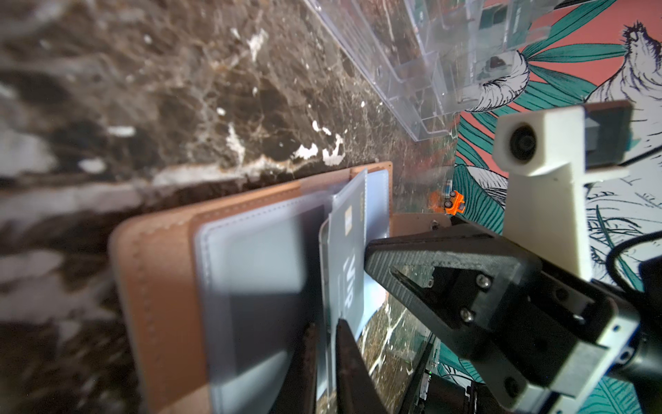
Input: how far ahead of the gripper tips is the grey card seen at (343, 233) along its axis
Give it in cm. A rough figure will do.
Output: Around 2 centimeters to go.
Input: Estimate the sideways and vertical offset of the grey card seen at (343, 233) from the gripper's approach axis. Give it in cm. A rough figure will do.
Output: Shift 1 centimeter right and 3 centimeters up.
